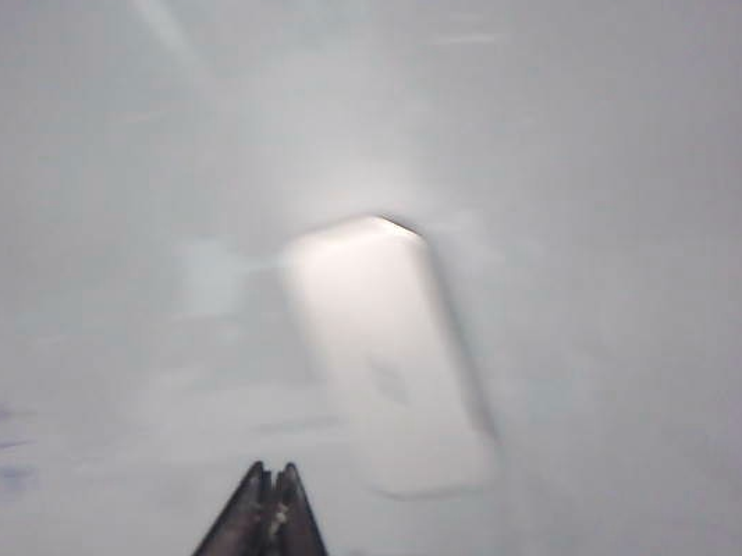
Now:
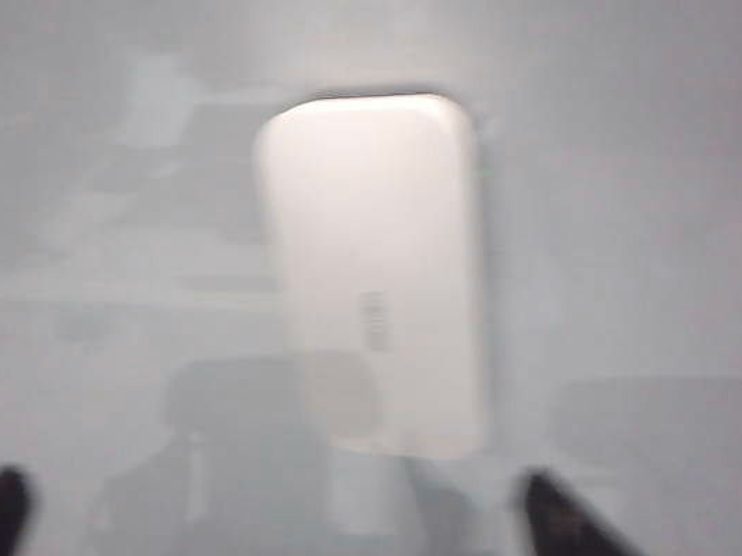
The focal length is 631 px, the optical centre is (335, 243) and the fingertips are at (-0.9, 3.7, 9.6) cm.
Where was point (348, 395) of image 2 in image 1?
[388, 445]
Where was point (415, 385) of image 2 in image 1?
[431, 425]
